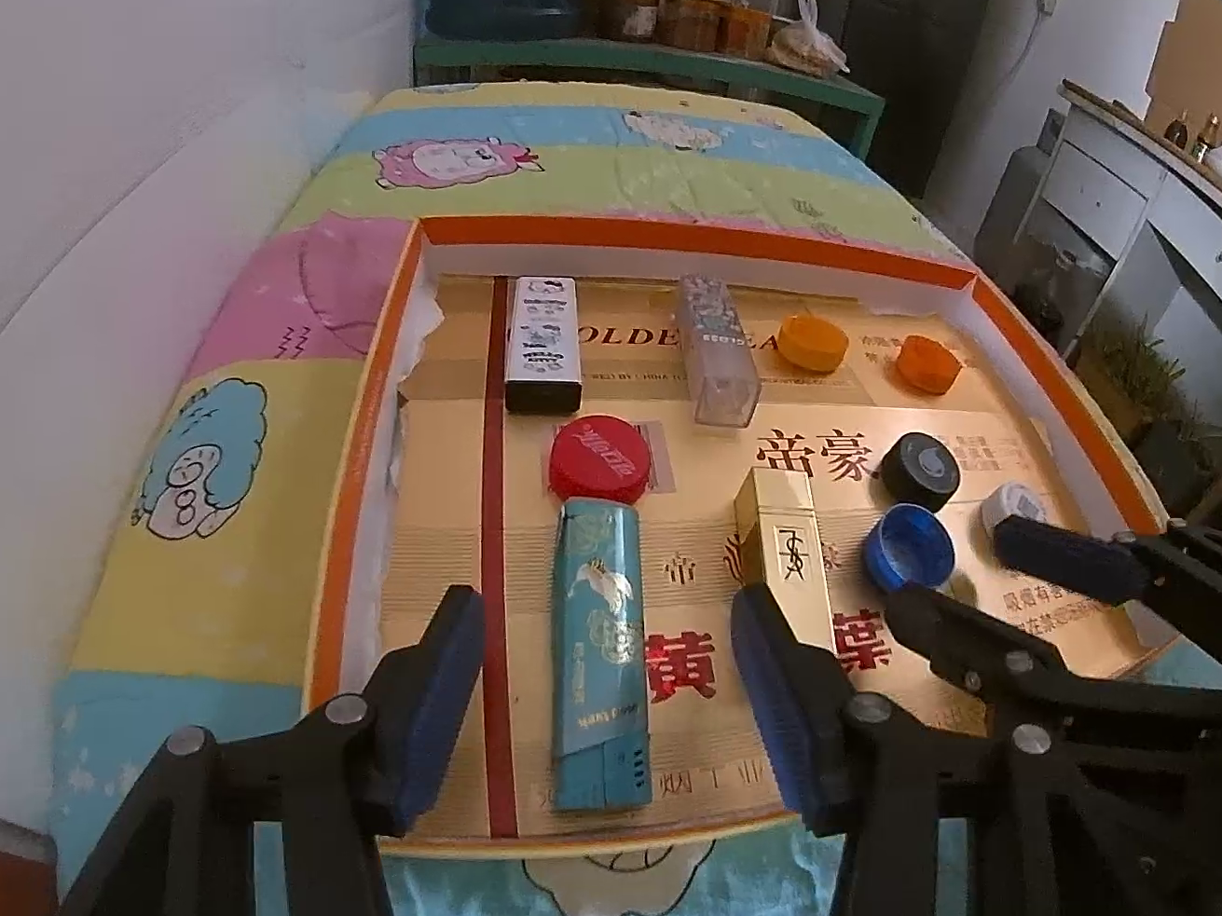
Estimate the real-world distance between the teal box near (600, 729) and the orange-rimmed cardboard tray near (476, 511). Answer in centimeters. Roughly 7.3 cm.
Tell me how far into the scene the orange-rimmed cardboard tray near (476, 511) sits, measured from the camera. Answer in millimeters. Roughly 162 mm.
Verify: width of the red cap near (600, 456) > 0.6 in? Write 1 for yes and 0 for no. 1
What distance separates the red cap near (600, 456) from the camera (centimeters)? Roughly 16.4 cm.
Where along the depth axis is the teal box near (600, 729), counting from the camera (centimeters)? Roughly 11.8 cm.
